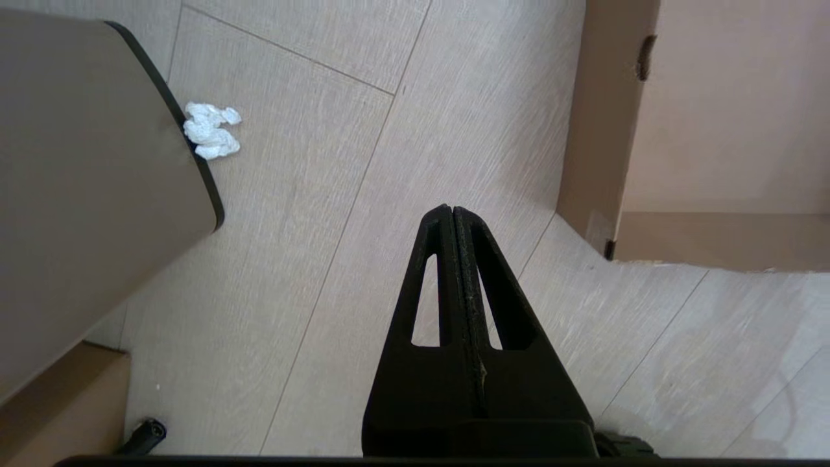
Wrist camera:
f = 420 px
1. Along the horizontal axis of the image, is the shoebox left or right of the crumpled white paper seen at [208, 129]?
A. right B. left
A. right
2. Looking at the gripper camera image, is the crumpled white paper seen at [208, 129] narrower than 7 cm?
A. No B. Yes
B. Yes
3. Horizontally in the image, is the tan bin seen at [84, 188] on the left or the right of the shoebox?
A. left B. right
A. left
